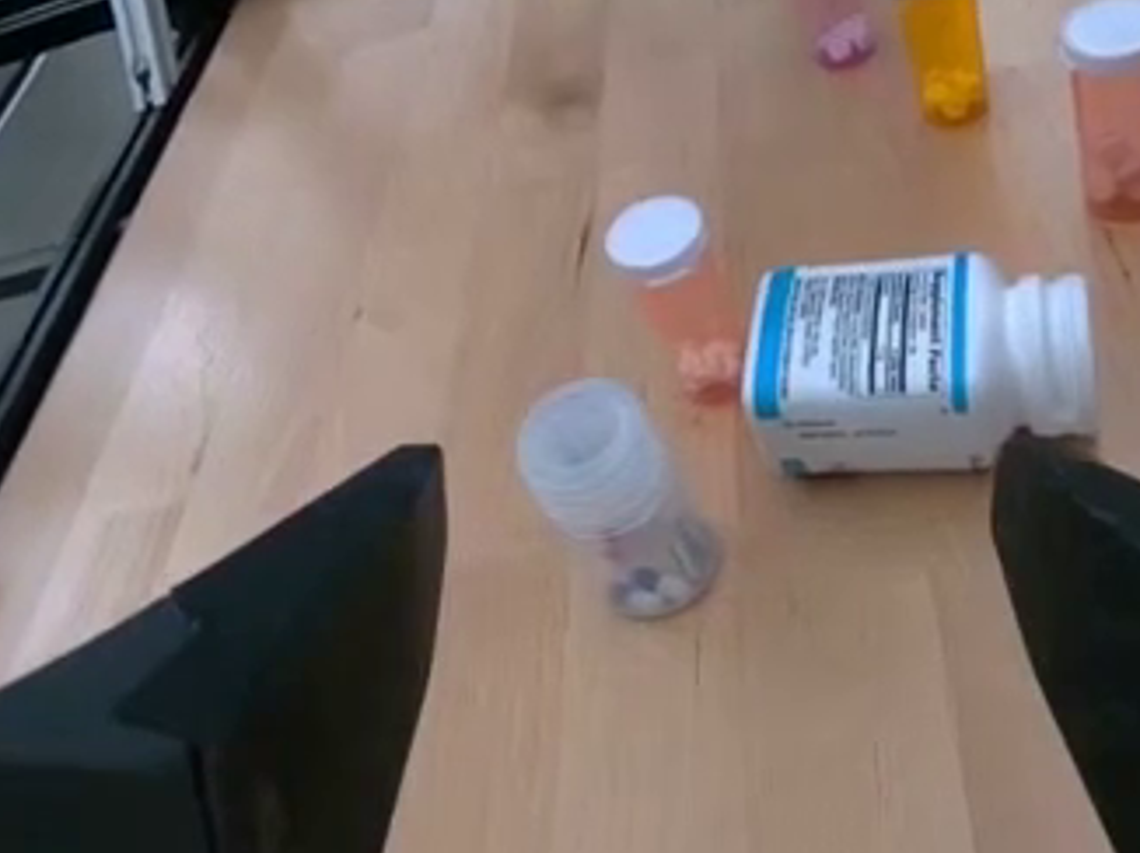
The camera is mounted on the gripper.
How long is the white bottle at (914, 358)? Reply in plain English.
I'd guess 3.2 inches.

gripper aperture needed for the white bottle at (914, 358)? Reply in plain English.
My estimate is 2.1 inches.

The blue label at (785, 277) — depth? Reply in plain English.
11.9 inches.

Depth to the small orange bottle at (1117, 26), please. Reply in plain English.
Around 11.5 inches.

